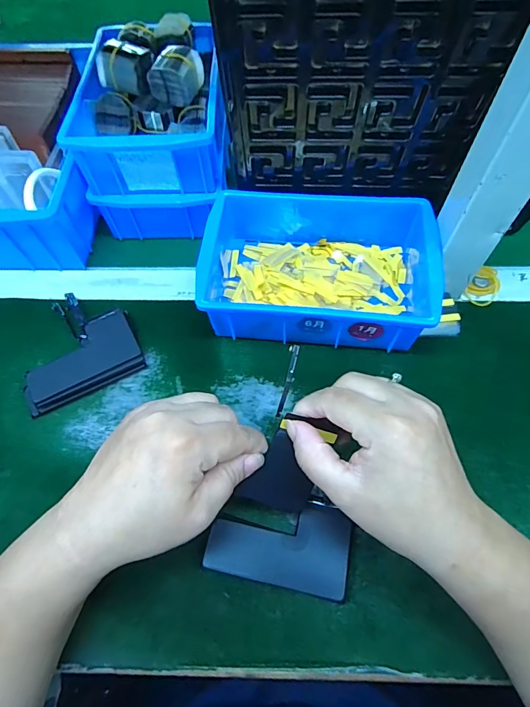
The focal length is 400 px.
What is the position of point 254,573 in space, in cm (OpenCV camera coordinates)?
(-0.7, 14.7, 26.8)

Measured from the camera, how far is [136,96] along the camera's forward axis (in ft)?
1.31

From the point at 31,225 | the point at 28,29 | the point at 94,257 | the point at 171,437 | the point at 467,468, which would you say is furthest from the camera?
the point at 28,29

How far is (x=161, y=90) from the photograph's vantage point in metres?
0.38

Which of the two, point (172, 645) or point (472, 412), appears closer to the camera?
point (172, 645)

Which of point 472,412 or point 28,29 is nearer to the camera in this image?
point 472,412

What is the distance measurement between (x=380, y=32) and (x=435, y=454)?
0.26 m

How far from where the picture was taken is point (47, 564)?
19.8 centimetres

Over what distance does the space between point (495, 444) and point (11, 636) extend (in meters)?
0.35

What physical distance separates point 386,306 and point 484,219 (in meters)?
0.11

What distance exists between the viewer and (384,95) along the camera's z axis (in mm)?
291

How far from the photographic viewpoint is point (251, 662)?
0.865ft

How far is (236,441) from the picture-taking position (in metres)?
0.23

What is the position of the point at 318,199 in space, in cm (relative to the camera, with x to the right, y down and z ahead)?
(5.2, -15.1, 39.5)

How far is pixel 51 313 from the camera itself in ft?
1.30

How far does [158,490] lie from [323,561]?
136mm

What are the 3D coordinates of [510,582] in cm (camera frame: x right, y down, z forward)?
(12.0, 11.2, 19.6)

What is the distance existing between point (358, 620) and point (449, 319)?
0.843ft

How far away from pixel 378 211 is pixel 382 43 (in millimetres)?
151

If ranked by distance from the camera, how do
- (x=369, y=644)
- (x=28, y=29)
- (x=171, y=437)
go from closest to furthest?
(x=171, y=437) < (x=369, y=644) < (x=28, y=29)

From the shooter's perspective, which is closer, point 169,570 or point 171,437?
point 171,437

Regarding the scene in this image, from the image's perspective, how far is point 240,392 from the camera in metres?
0.35

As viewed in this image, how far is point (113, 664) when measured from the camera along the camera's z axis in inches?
10.48
